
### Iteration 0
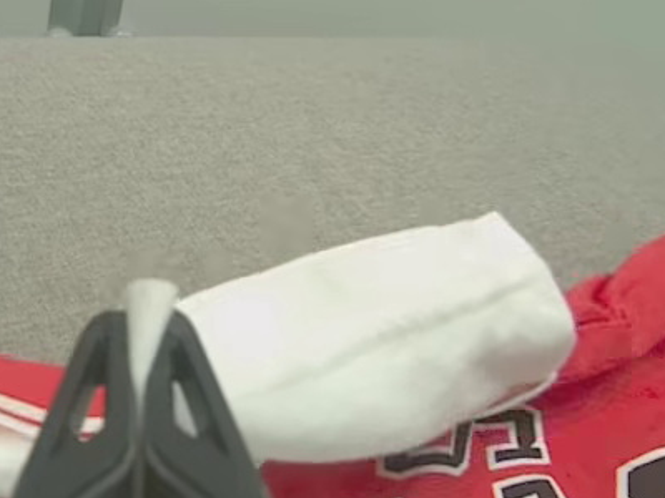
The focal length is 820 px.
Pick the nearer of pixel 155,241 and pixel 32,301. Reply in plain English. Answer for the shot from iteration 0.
Pixel 32,301 is closer.
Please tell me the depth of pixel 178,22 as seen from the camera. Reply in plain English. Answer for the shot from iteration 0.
80.0 cm.

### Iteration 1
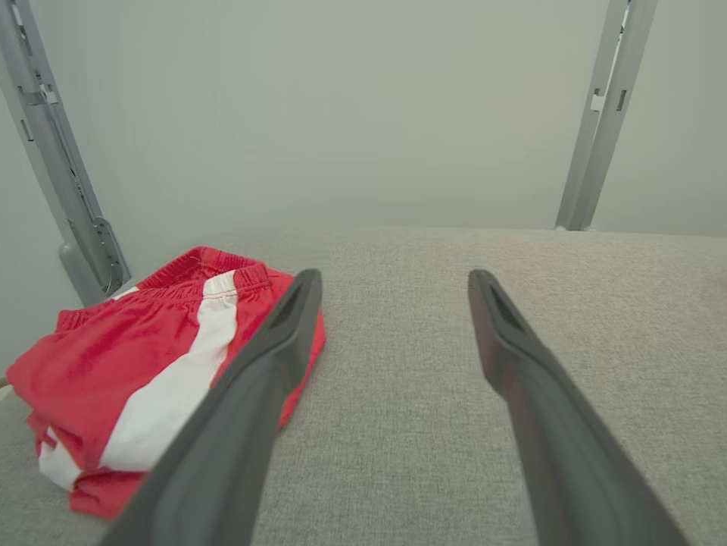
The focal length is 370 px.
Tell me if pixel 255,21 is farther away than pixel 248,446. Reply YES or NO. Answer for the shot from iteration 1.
YES
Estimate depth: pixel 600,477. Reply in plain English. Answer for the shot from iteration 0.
Pixel 600,477 sits about 26.6 cm away.

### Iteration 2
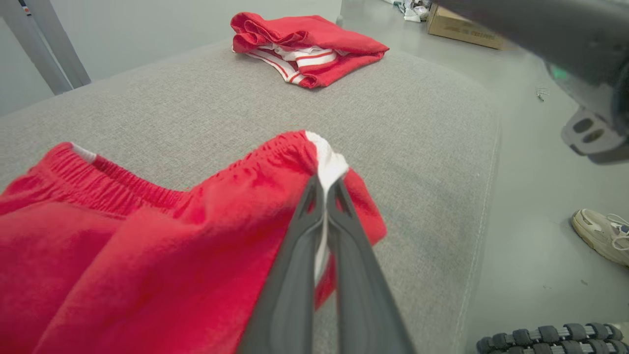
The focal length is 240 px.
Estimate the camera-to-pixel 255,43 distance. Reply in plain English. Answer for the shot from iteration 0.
Close to 49.0 cm.
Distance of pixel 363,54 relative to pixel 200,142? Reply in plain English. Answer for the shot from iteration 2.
I get 31.3 cm.
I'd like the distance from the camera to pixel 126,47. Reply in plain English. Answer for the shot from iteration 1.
61.8 cm from the camera.
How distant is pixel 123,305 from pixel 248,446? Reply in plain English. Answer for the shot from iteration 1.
Estimated: 23.6 cm.
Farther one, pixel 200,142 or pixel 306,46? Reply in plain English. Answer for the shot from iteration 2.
Pixel 306,46 is more distant.
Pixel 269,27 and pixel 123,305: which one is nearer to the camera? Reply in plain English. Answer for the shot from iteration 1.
Closer: pixel 123,305
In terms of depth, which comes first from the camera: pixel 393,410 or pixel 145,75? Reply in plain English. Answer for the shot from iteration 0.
Closer: pixel 393,410
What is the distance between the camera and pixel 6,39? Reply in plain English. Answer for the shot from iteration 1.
That's 55.9 cm.
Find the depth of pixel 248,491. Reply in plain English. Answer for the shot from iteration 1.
Roughly 6.5 cm.
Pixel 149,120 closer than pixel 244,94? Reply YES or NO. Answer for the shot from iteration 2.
YES
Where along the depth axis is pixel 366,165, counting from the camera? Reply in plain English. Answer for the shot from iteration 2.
Somewhere near 23.7 cm.
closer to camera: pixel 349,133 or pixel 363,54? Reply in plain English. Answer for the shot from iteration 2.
Should be pixel 349,133.
